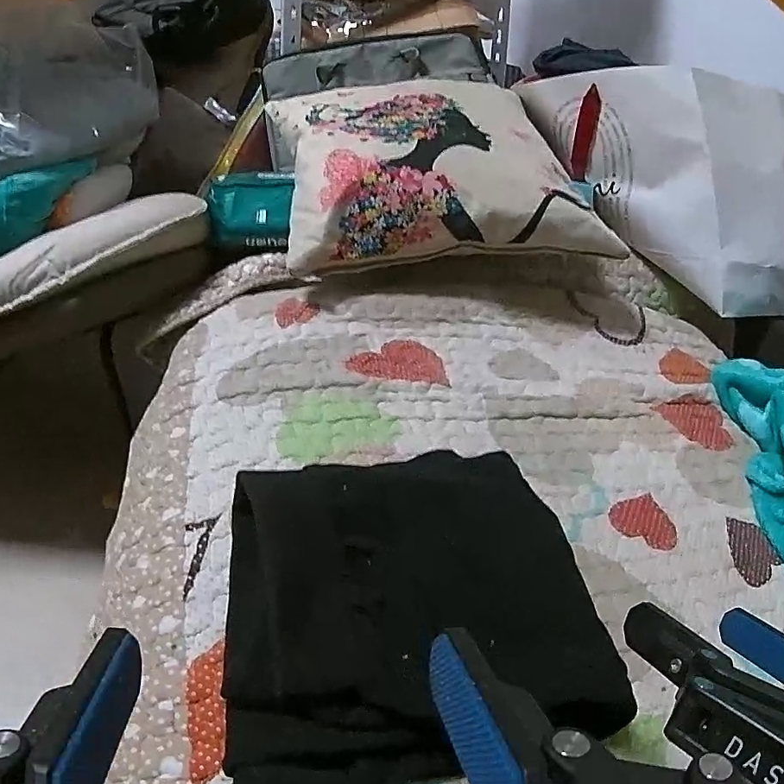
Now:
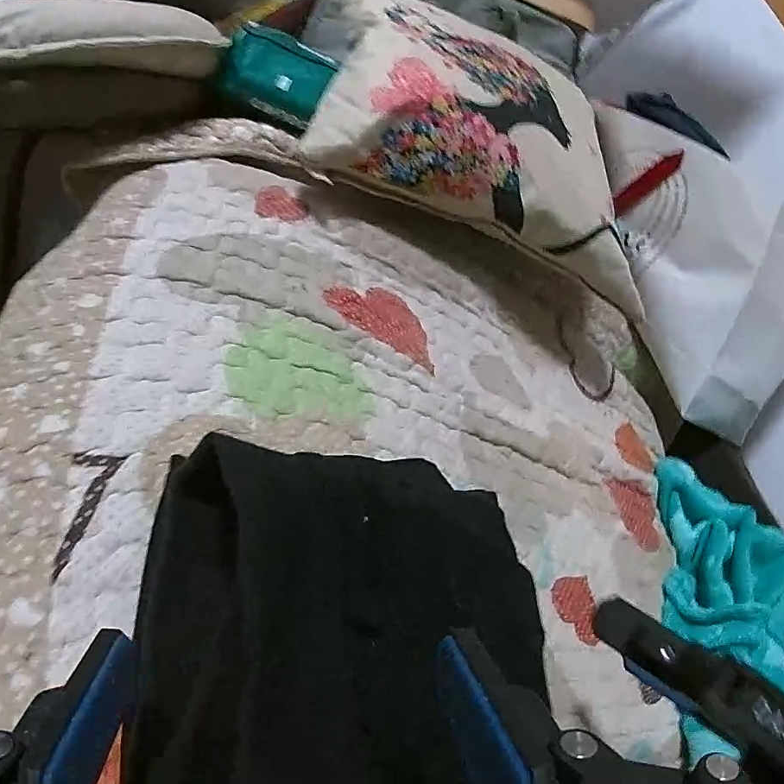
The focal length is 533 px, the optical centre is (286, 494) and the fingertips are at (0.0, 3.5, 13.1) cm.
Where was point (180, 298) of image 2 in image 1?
[237, 408]
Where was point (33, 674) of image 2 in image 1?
[178, 657]
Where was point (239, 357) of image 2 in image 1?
[287, 431]
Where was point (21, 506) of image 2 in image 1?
[159, 565]
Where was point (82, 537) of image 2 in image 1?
[199, 570]
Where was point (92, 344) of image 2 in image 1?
[185, 458]
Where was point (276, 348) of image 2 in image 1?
[314, 415]
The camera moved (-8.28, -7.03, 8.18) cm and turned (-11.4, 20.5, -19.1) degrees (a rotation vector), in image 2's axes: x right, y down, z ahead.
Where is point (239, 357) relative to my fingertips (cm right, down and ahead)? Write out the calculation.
Match in image 1: (287, 431)
Lens distortion: small
With the camera's turn undone = (287, 431) rotated by (11.4, -20.5, 19.1) degrees = (129, 283)
Shift in x = 129 − 239 = -110 px
Pixels from centre = 129 − 286 = -157 px
Depth = (focal length × move right − pixels from centre × move ahead) / shift = (533 × (-8.28) − (-157) × 8.18) / (-110) = (-4413.24 − (-1284.26)) / (-110) = -3128.98 / (-110) = 28.4 cm
Right of the camera ≈ -2.5 cm
Down from the camera ≈ -7.6 cm
Offset = (right, down, depth) − fingertips = (-2.5, -7.6, 28.4) − (0.0, 3.5, 13.1) = (-2.5, -11.1, 15.3) cm
Between the fingers? no
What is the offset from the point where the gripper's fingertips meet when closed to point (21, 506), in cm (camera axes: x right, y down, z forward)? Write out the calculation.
Match in image 1: (159, 565)
Lens distortion: noticeable, but triangulation still works here
With the camera's turn undone = (159, 565) rotated by (11.4, -20.5, 19.1) degrees = (-71, 373)
Shift in y = 373 − 506 = -133 px
Pixels from centre = 373 − 494 = -121 px
Depth = (focal length × move down − pixels from centre × move ahead) / shift = (533 × (-7.03) − (-121) × 8.18) / (-133) = (-3746.99 − (-989.78)) / (-133) = -2757.21 / (-133) = 20.7 cm
Right of the camera ≈ -11.2 cm
Down from the camera ≈ 0.5 cm
Offset = (right, down, depth) − fingertips = (-11.2, 0.5, 20.7) − (0.0, 3.5, 13.1) = (-11.2, -3.0, 7.6) cm
Between the fingers? no
